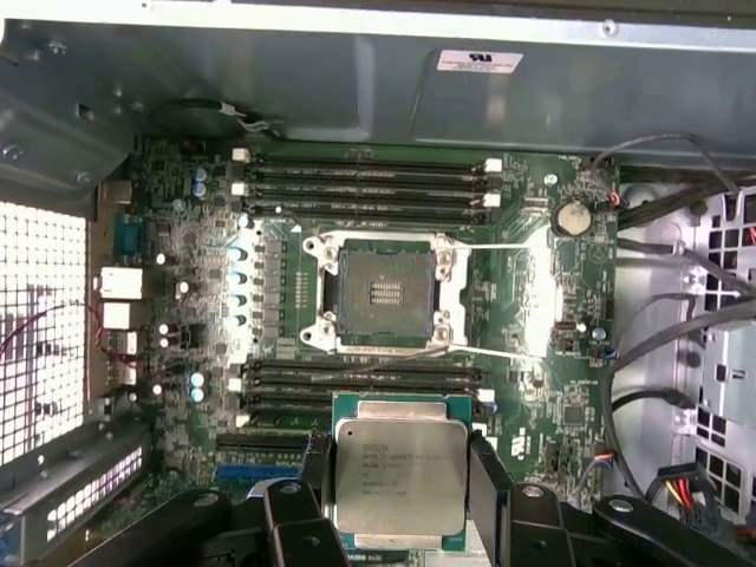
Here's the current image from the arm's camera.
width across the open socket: 86 millimetres
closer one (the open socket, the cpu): The cpu
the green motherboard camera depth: 291 millimetres
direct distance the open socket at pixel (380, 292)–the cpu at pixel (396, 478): 150 millimetres
